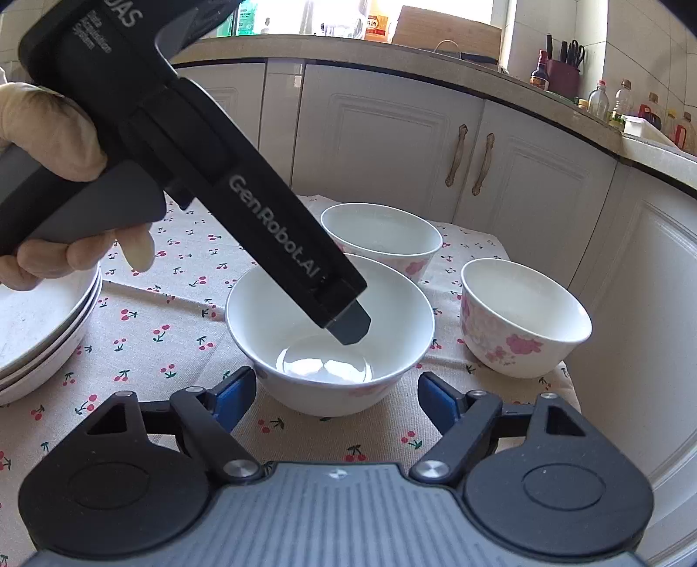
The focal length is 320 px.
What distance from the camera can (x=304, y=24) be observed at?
0.81m

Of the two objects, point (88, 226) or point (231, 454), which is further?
point (88, 226)

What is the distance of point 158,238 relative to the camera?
1.066 feet

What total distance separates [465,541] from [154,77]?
0.12m

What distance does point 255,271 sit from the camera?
6.99 inches

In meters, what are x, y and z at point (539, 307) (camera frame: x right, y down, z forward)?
(0.173, 0.008, 0.241)

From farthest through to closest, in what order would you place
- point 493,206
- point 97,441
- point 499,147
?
point 493,206
point 499,147
point 97,441

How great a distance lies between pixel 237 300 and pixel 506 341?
0.526 ft

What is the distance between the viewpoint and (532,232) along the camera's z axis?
66.5cm

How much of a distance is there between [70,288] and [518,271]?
1.314 ft

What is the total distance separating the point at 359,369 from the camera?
0.607 ft

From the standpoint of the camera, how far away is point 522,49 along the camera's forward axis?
744mm

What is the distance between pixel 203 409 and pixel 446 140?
691 mm

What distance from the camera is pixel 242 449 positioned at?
6.4cm

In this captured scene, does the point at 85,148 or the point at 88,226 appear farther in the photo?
the point at 88,226

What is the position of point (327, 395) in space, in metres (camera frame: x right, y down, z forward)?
(-0.004, 0.037, 0.120)

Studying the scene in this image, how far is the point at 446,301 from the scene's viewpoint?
0.29 m

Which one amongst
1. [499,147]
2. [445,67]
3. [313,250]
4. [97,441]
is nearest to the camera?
[97,441]

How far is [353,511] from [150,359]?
191 mm

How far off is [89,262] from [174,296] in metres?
0.13

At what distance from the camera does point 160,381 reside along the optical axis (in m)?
0.17

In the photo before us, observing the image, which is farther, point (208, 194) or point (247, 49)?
point (247, 49)

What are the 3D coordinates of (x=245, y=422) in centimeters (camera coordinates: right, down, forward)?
(-5.1, 6.8, 16.5)
